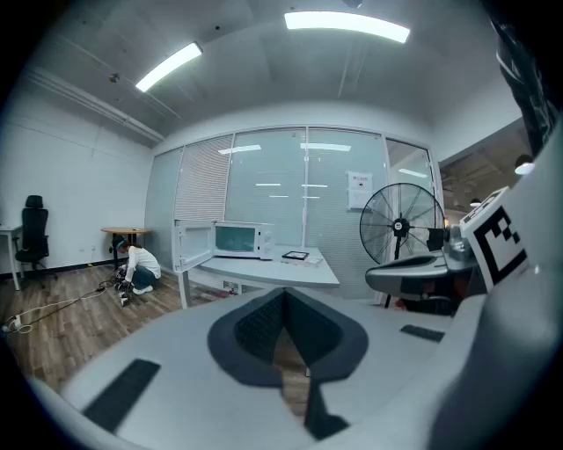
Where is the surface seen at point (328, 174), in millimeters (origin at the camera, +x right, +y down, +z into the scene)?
(565, -621, 1539)

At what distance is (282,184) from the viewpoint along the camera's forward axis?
1.615 metres

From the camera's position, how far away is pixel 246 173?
1.695 metres

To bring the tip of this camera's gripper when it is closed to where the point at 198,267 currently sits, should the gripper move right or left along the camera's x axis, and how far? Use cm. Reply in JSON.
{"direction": "left", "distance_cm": 50.0}

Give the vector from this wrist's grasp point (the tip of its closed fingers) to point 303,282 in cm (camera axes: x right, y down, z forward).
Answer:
(8.8, 21.2, 46.3)

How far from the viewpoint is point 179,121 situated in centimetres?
194.5

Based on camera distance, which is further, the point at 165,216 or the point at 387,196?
the point at 165,216

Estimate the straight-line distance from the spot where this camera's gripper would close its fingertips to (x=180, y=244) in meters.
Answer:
0.607

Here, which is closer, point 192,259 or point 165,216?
point 192,259

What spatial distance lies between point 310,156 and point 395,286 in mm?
1754

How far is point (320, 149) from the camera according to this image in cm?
155.6

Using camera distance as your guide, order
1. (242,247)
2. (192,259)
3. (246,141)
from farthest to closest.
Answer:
(246,141) > (242,247) > (192,259)

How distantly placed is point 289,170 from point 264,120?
3.096ft

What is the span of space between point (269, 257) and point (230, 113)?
7.914 ft

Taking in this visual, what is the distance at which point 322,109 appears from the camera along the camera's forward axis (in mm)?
1550

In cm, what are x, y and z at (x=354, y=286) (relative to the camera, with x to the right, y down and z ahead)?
(89.6, 77.8, 146.8)

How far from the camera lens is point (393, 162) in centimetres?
141.4

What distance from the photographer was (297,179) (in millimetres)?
1587

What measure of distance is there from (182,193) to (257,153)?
1419 mm

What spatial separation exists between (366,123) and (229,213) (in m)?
2.352

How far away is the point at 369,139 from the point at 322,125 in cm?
67.8

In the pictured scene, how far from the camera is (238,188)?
5.602 feet

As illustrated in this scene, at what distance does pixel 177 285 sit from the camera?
1594 mm

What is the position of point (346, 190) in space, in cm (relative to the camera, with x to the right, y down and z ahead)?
(77.3, -41.9, 150.6)

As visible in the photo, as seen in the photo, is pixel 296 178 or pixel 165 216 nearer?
pixel 296 178

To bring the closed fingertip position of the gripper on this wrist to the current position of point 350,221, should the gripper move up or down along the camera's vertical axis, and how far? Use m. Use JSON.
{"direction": "up", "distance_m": 0.095}

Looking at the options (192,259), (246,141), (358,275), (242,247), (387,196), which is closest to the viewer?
(192,259)
